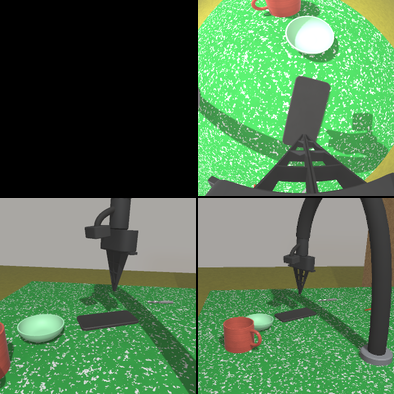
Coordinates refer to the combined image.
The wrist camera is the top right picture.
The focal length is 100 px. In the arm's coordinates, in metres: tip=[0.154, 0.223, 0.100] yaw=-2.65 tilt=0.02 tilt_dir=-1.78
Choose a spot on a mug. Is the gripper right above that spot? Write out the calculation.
Mug: pixel (280, 4)
Where the gripper would land: (301, 120)
Offset right in the image ≈ -0.055 m
Offset up in the image ≈ 0.263 m
Image right, in the arm's axes = (cos(yaw), sin(yaw)) = (cos(-2.65), sin(-2.65)) = (-0.882, -0.472)
Image up, in the arm's axes = (-sin(yaw), cos(yaw)) = (0.472, -0.882)
Move = offset right × image right + offset up × image up = -0.055 × (-0.882, -0.472) + 0.263 × (0.472, -0.882) = (0.173, -0.206) m
Goal = tip + move = (0.154, 0.223) + (0.173, -0.206) = (0.327, 0.017) m
Distance to move = √(0.173² + (-0.206)²) = 0.269 m
Lined up (within 0.02 m)? 0.269 ≥ 0.02, so no
